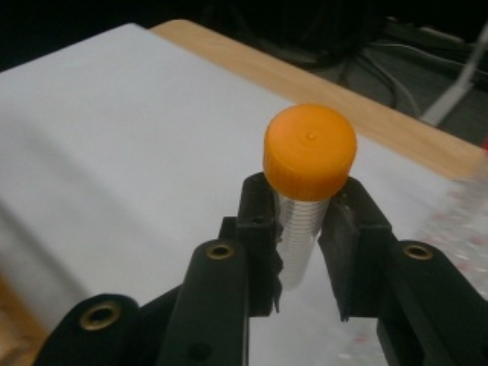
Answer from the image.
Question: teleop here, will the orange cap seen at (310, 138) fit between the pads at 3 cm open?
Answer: yes

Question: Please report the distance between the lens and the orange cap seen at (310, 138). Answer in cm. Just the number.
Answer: 6.0

